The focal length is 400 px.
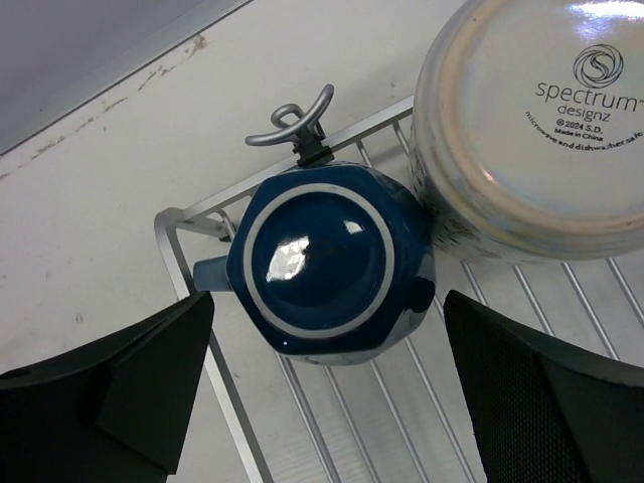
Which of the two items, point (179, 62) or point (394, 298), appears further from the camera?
point (179, 62)

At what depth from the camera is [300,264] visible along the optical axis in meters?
0.12

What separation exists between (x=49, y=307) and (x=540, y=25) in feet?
1.22

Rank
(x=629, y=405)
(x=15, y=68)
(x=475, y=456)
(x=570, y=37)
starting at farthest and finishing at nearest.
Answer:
1. (x=15, y=68)
2. (x=475, y=456)
3. (x=570, y=37)
4. (x=629, y=405)

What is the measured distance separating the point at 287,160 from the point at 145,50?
0.20m

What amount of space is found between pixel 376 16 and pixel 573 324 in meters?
0.25

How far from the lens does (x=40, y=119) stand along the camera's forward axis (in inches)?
13.25

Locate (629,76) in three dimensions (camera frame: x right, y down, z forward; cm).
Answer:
(8.0, -4.6, 10.5)

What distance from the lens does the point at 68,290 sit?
317 millimetres

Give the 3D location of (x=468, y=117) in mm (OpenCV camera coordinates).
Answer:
(39, -37, 110)

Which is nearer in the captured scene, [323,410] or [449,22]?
[449,22]

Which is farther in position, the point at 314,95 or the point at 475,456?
the point at 314,95

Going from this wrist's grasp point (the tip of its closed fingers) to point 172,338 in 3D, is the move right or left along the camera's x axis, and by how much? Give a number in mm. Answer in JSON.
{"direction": "left", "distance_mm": 43}

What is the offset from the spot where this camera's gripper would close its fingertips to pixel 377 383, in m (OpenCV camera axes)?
(0.034, 0.075, 0.119)

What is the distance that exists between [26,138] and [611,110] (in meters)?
0.41

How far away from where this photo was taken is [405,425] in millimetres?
264

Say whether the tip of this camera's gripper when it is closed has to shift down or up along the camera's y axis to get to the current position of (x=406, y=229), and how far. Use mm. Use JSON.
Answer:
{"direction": "up", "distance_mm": 23}

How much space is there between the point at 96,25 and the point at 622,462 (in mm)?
394

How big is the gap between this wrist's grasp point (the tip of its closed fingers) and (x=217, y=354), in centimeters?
7.7

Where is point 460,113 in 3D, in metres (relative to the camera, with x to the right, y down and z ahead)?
(0.037, -0.038, 0.111)

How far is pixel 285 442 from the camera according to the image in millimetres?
277

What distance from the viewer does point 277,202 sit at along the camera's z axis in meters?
0.12

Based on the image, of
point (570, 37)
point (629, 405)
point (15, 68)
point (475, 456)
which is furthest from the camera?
point (15, 68)

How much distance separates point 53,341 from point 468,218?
34.2cm

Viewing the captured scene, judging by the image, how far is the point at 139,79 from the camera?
0.32m

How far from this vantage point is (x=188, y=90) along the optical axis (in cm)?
30.9

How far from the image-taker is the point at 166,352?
0.349 ft
